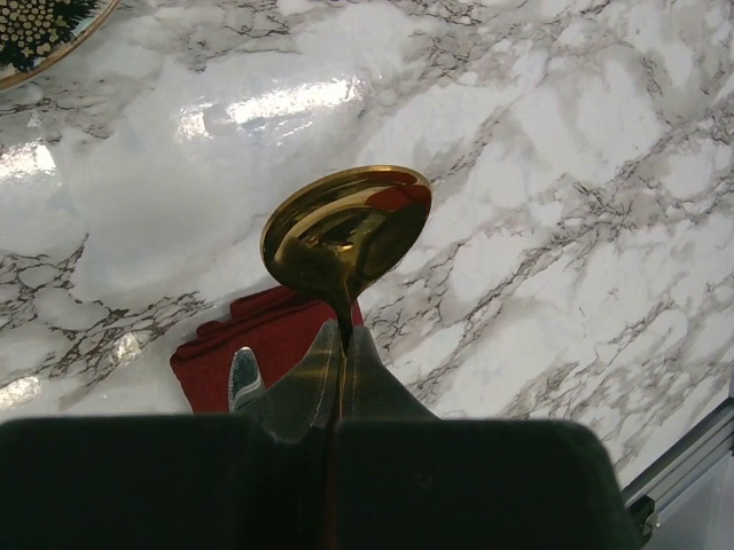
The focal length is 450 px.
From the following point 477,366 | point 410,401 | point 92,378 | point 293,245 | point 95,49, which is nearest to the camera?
point 410,401

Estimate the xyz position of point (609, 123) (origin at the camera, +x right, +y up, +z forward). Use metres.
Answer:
(0.172, 0.113, 0.319)

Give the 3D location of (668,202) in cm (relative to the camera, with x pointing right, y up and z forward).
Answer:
(25.8, 6.8, 38.5)

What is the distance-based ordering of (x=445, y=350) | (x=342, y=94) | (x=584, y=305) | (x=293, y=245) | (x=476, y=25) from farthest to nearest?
(x=584, y=305) > (x=445, y=350) > (x=476, y=25) > (x=342, y=94) > (x=293, y=245)

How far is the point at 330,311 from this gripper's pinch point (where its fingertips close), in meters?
0.062

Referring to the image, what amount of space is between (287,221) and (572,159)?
0.853 feet

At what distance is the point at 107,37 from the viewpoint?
0.537 feet

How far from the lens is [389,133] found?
23.3 cm

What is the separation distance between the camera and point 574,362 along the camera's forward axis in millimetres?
375

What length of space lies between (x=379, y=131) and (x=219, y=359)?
13.6 centimetres

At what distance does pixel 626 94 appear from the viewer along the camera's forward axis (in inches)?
12.63

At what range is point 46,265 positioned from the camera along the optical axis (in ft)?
0.565

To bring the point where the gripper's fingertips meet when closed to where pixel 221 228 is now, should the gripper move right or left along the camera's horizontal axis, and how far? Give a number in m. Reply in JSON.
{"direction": "left", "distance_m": 0.061}

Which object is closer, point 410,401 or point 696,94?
point 410,401

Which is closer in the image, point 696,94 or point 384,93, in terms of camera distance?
point 384,93

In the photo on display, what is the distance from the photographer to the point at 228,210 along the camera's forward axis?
0.663 ft

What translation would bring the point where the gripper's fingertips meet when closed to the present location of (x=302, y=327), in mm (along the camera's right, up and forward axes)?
(-25, -3, 59)

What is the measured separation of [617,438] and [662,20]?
375mm

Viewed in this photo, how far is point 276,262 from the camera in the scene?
4.79 inches

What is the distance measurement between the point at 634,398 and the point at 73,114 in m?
0.505

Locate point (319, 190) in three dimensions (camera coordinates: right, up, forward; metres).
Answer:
(-0.013, 0.023, 0.116)

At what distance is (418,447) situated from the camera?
3.3cm

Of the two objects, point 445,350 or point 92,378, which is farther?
point 445,350

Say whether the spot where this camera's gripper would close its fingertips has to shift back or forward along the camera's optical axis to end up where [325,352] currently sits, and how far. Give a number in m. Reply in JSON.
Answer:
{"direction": "back", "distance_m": 0.033}

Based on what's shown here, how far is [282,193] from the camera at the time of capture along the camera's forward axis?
0.212m

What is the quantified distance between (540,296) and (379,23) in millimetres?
215
